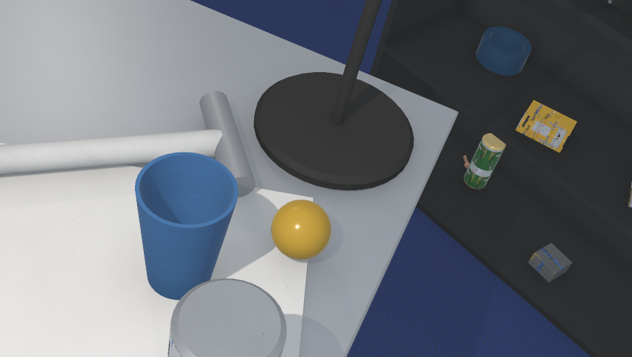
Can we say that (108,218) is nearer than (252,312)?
No

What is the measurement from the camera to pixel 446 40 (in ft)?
5.225

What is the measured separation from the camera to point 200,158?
0.543 m

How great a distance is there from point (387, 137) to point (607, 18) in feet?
2.120

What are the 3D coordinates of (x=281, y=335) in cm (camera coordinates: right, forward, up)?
(-2.0, 42.9, -8.9)

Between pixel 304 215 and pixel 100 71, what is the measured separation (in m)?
0.283

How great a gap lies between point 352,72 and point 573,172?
2.728 ft

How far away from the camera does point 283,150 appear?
0.684 meters

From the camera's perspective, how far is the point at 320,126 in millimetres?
716

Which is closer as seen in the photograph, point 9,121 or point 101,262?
point 101,262

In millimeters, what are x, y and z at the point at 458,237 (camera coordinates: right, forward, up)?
(305, 1618, -127)

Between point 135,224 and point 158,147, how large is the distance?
7.3 cm

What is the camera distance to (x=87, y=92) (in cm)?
71.4

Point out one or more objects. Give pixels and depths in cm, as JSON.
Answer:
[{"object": "cup", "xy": [184, 202], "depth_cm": 57.1}, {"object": "ball", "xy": [301, 229], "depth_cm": 58.8}, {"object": "hammer", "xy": [140, 147], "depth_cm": 64.3}]

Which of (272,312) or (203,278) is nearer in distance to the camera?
(272,312)

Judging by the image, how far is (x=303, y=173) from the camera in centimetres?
67.5

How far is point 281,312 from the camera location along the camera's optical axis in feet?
1.449

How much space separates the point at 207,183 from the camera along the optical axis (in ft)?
1.821
